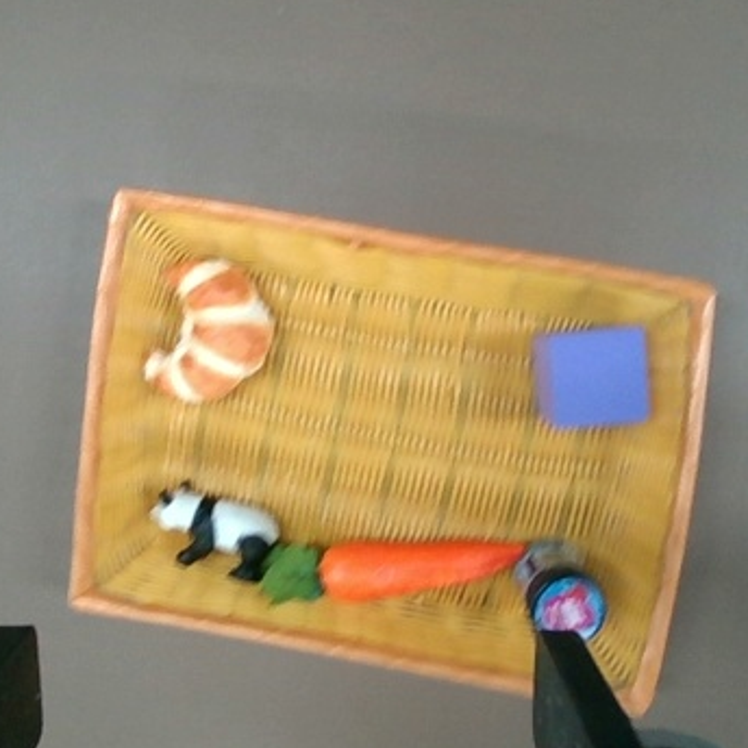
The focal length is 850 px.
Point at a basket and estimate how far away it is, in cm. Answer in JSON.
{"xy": [388, 422], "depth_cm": 60.9}
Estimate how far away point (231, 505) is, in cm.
60.0
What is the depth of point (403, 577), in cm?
58.5
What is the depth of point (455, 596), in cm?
60.7
